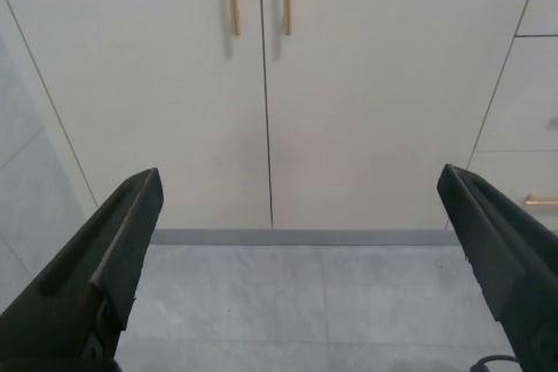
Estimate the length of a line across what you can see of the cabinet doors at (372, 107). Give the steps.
True size ≈ 40.6 cm
Edge pixels: (268, 107), (486, 107)
Apparent size = 486 − 268 = 218 px
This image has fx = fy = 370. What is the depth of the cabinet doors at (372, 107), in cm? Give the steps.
Depth = focal length × true size ÷ apparent size = 370 × 40.6 ÷ 218 = 68.9 cm
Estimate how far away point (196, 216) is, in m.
0.88
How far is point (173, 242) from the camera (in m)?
1.01
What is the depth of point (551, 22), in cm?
58.7
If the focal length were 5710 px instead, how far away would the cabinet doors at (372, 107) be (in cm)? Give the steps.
Depth = focal length × true size ÷ apparent size = 5710 × 40.6 ÷ 218 = 1063.4 cm
